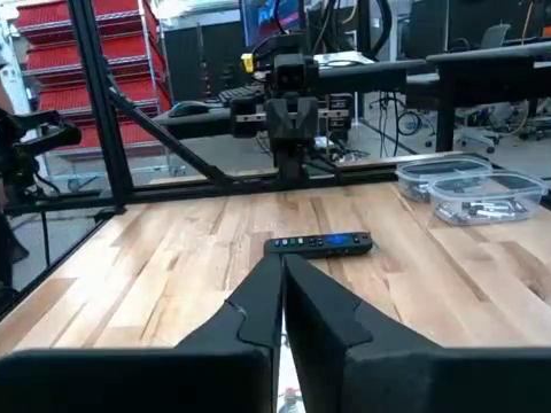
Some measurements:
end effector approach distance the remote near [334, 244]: 32 cm
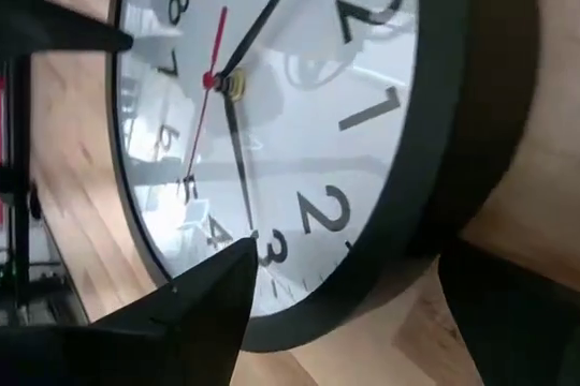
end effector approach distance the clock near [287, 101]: 4 cm
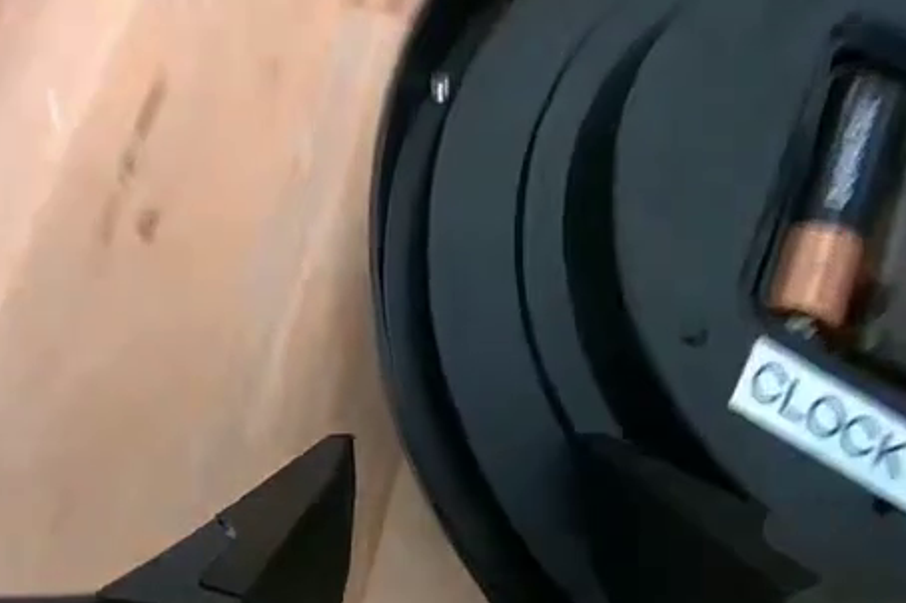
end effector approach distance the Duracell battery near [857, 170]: 2 cm
